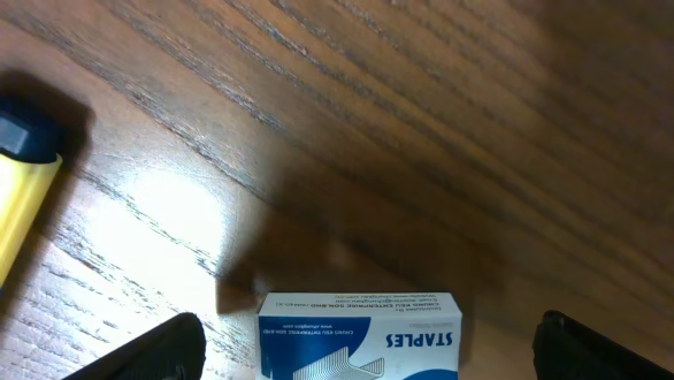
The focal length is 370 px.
(1) how much further forward from the jaw tips to the highlighter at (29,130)
Report lengths in inches. Digits only.
Solution: 0.3
(2) Could you work out how far sideways the hand needs to shift to line up with the highlighter? Report lengths in inches.
Solution: 2.9 left
(3) In its own camera frame, must the tool tip rise or drop to point straight at the highlighter?
Solution: up
